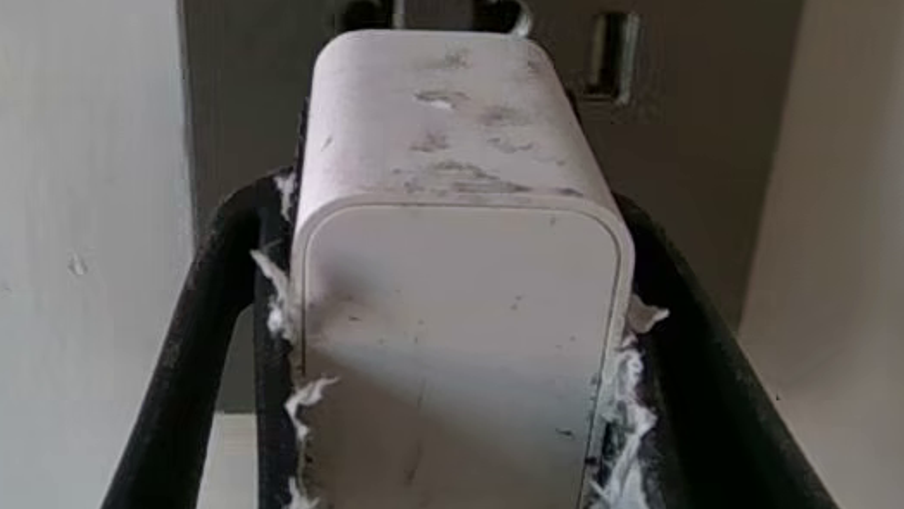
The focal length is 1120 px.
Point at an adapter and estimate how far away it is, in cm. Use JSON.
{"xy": [458, 351], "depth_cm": 9.9}
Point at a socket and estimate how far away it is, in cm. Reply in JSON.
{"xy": [732, 76], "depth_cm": 15.9}
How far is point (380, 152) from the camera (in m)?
0.102
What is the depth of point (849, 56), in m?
0.165
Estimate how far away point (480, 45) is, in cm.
12.7
